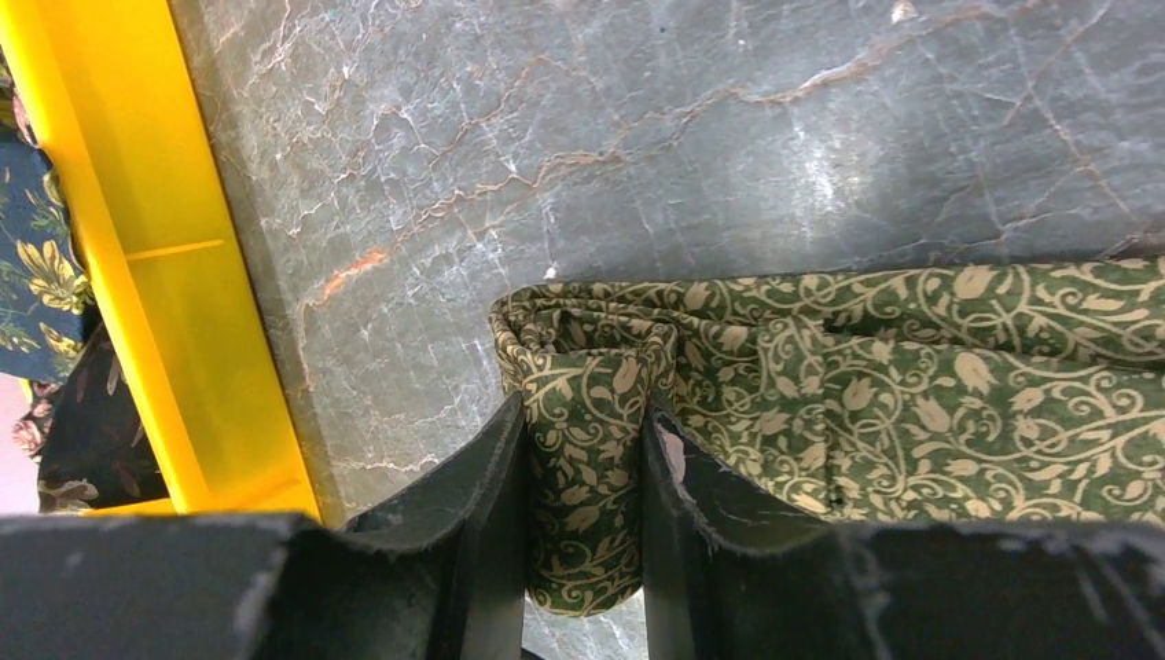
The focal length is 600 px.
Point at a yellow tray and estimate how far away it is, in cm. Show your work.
Pixel: (91, 51)
Edge pixels: (91, 277), (235, 236)
Span in the image = √((235 - 91)² + (277 - 236)²) = 150 px
Actual span ≈ 6.1 cm
Depth = focal length × actual span / span in the image = 600 × 6.1 / 150 = 24.4 cm
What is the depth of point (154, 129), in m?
0.252
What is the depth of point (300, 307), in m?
0.271
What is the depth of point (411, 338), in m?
0.228
